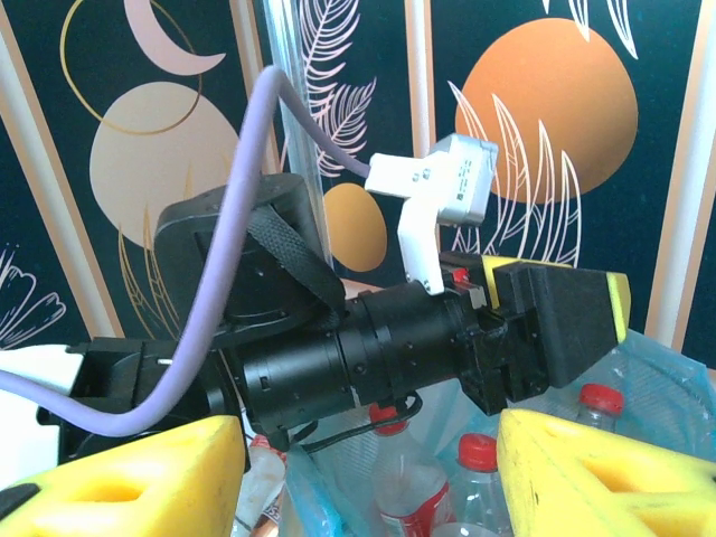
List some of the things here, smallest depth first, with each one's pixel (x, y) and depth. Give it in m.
- blue plastic bag: [309, 498]; 0.237 m
- blue plastic bag: [670, 397]; 0.299 m
- clear plastic bottle: [601, 406]; 0.339 m

